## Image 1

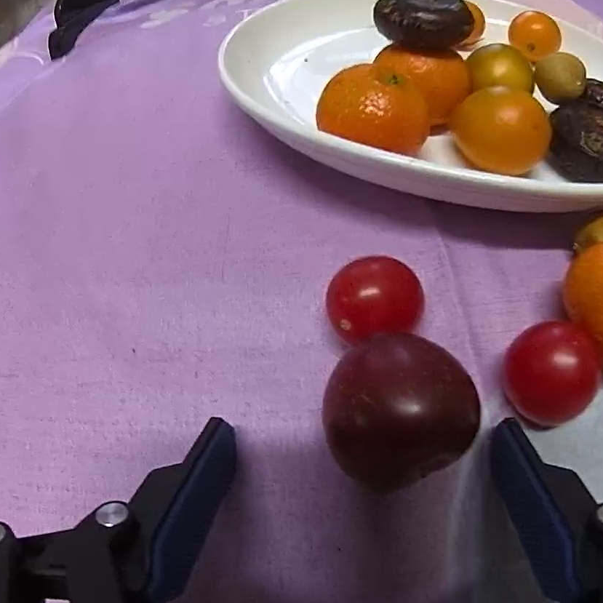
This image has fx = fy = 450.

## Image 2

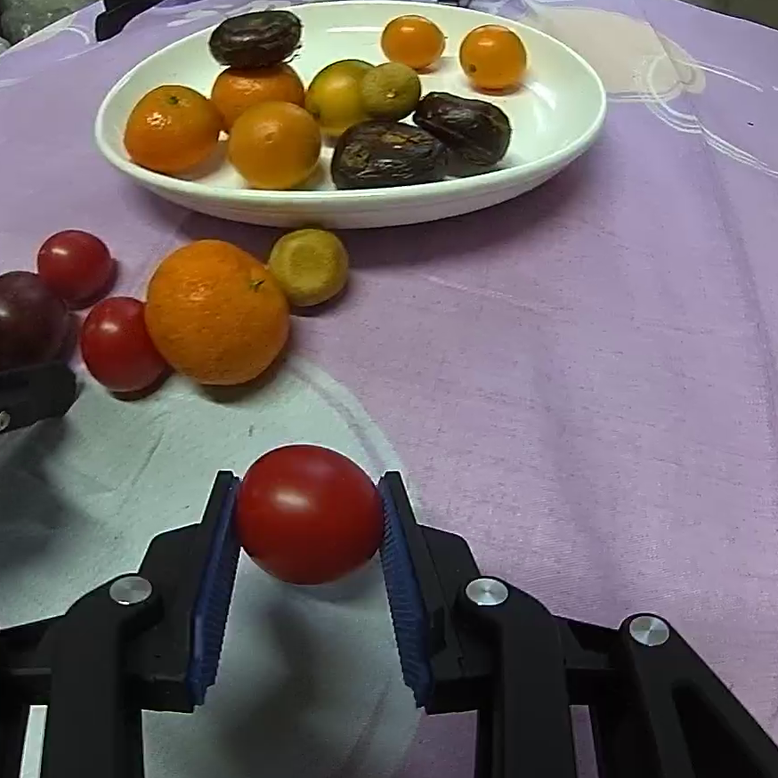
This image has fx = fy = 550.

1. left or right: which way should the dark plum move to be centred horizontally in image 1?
left
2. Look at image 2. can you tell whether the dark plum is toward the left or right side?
left
